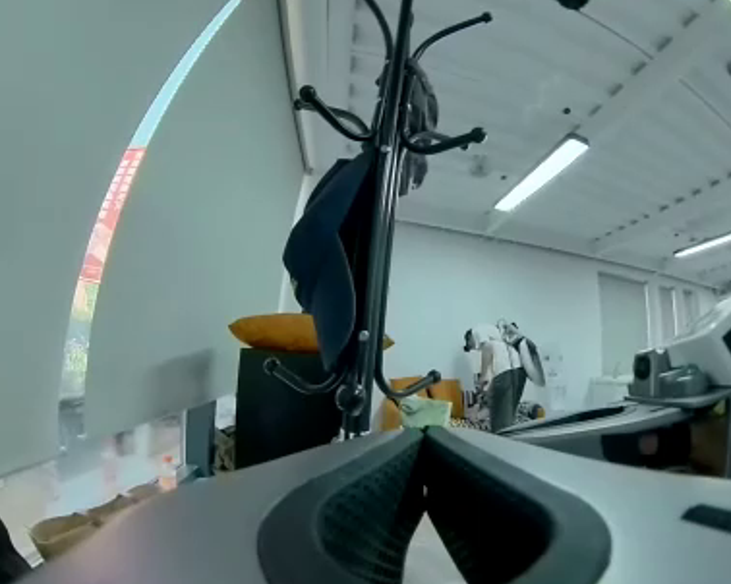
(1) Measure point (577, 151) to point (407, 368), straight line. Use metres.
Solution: Roughly 2.672 metres
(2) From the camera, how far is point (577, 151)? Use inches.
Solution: Roughly 62.2 inches
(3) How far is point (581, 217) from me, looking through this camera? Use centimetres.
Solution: Roughly 297.6 centimetres
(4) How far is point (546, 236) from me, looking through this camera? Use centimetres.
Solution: Roughly 354.6 centimetres
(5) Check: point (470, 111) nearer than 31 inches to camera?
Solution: No
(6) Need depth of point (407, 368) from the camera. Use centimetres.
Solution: Roughly 321.1 centimetres
